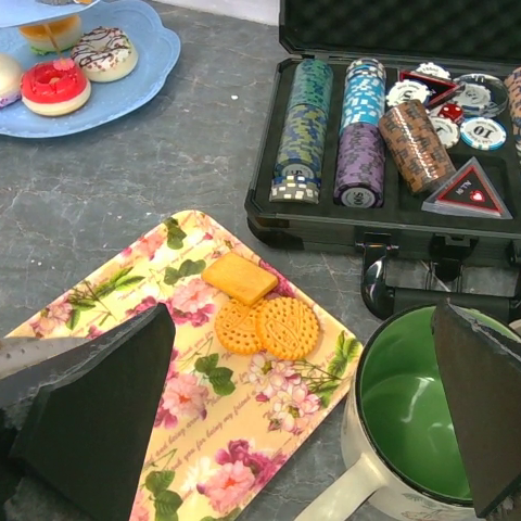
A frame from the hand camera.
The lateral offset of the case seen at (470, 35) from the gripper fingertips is 16.3 centimeters to the right.
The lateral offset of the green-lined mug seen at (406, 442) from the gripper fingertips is 7.0 centimeters to the right.
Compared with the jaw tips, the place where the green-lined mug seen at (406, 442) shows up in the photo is lower.
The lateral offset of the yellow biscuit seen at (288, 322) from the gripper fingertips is 1.2 centimeters to the left.
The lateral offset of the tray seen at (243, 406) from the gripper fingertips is 4.3 centimeters to the left.
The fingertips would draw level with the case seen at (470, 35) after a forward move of 38.4 centimeters.
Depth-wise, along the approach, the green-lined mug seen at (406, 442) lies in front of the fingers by 2.5 centimeters.
